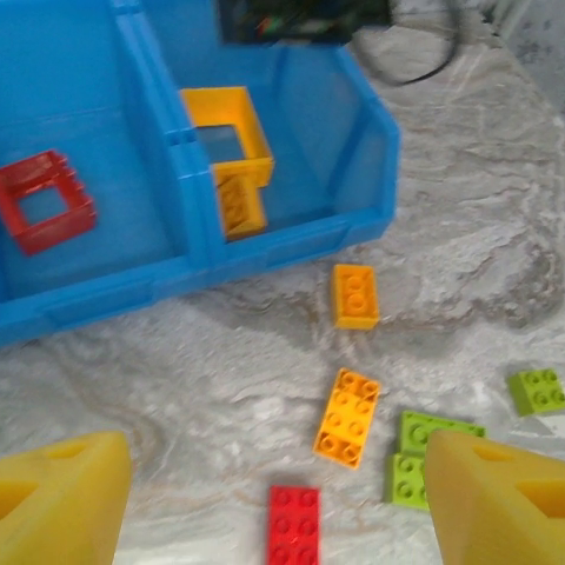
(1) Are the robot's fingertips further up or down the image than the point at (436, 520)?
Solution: Up.
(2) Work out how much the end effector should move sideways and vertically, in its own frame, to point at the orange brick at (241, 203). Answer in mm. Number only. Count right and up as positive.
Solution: -29, -34
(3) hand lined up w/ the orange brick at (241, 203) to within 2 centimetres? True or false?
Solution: False.
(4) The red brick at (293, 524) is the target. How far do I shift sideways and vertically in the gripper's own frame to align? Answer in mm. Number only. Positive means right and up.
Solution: 12, -187
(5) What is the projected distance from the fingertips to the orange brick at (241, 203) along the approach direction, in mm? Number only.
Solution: 307
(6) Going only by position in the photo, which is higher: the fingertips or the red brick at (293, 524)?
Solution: The fingertips.
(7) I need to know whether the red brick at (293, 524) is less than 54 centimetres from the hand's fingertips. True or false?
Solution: True.
